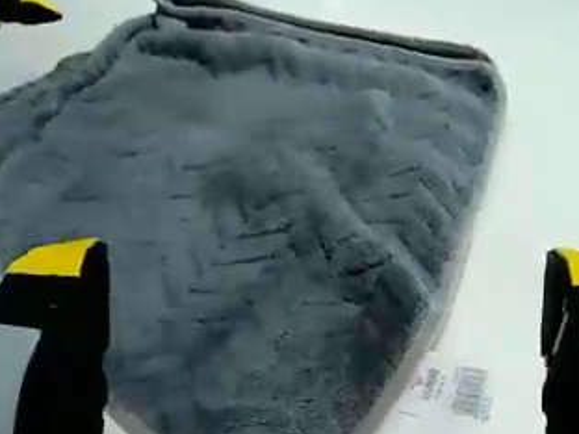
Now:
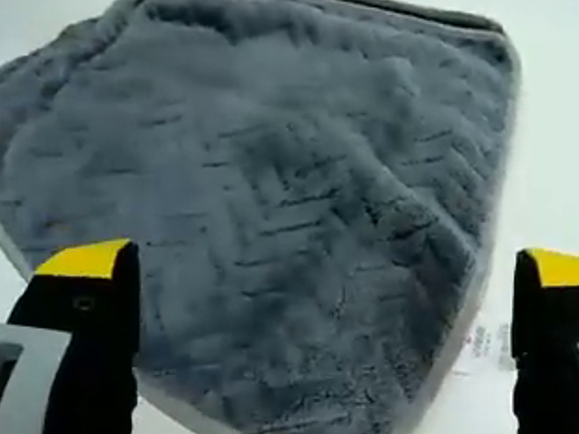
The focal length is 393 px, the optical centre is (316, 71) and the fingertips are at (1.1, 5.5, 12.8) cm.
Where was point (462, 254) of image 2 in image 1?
[414, 295]
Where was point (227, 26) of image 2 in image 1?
[209, 60]
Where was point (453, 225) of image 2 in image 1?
[411, 264]
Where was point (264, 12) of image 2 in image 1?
[245, 46]
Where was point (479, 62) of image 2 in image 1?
[463, 92]
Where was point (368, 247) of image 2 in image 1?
[319, 282]
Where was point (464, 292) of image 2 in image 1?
[415, 332]
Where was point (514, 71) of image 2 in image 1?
[500, 101]
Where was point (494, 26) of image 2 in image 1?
[481, 56]
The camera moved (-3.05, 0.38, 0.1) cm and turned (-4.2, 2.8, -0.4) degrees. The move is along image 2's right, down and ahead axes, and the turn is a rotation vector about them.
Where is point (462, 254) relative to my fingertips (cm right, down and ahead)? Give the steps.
In image 1: (414, 295)
Lens distortion: too large to triangulate
Estimated depth ≈ 15.0 cm
Right of the camera ≈ 6.4 cm
Down from the camera ≈ 8.0 cm
From the fingertips = (right, down, depth) - fingertips = (6.4, 8.0, 15.0) - (1.1, 5.5, 12.8) = (5.3, 2.5, 2.2) cm
Would the fingertips close on that exact spot? no
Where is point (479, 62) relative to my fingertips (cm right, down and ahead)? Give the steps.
In image 1: (463, 92)
Lens distortion: too large to triangulate
Estimated depth ≈ 29.0 cm
Right of the camera ≈ 12.8 cm
Down from the camera ≈ -0.7 cm
From the fingertips = (right, down, depth) - fingertips = (12.8, -0.7, 29.0) - (1.1, 5.5, 12.8) = (11.7, -6.2, 16.2) cm
Would the fingertips close on that exact spot? no
